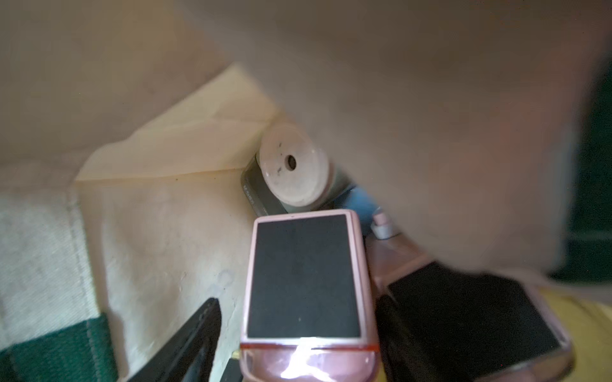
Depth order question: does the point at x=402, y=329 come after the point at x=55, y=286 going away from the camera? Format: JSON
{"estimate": false}
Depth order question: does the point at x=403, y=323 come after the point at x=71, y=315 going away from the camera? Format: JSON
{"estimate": false}
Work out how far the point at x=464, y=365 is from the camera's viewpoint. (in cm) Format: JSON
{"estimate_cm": 6.5}
